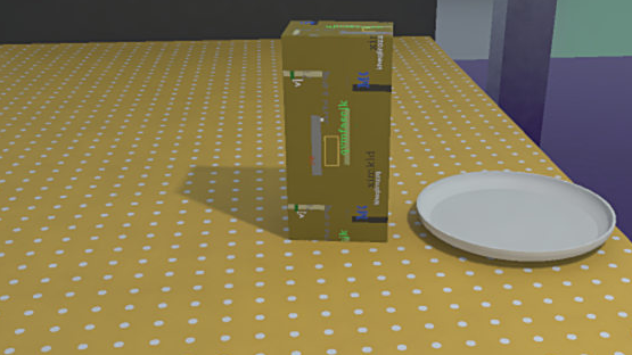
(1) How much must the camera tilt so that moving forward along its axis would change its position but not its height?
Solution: 22°
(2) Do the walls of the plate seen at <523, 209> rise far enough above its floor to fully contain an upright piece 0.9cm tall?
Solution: yes
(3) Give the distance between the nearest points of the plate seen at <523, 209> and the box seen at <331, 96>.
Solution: 2.6cm
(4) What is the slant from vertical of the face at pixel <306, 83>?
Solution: 0°
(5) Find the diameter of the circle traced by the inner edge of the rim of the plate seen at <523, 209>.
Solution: 17.2cm
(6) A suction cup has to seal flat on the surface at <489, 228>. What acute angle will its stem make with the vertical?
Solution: 0°
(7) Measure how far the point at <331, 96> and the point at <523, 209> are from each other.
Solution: 22.6cm
